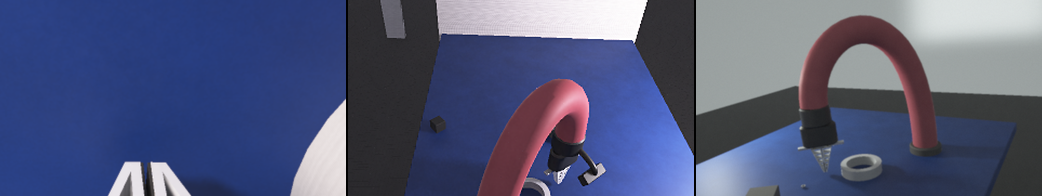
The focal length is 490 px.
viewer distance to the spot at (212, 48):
106 millimeters
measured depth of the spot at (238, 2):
102 millimeters
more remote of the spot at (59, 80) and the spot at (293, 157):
the spot at (293, 157)
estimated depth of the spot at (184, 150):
118 millimeters
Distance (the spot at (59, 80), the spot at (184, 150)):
35 millimeters
